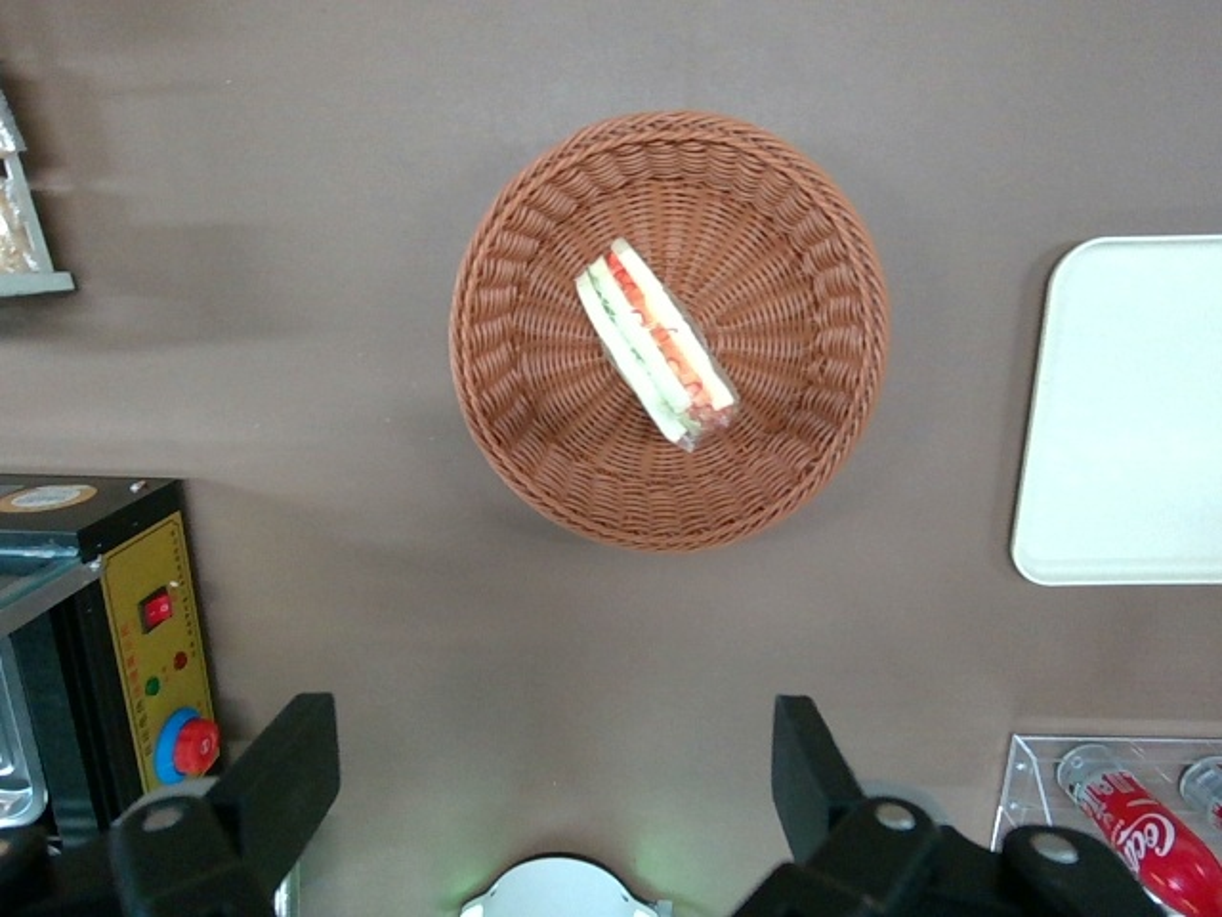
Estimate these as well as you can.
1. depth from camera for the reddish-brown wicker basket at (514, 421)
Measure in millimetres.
about 539 mm
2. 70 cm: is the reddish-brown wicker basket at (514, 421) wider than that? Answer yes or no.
no
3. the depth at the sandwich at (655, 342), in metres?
about 0.455 m
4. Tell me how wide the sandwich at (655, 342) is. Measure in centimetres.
about 5.1 cm
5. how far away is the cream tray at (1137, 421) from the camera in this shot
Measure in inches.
about 21.8 in
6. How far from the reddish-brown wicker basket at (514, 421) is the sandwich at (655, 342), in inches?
about 5.3 in
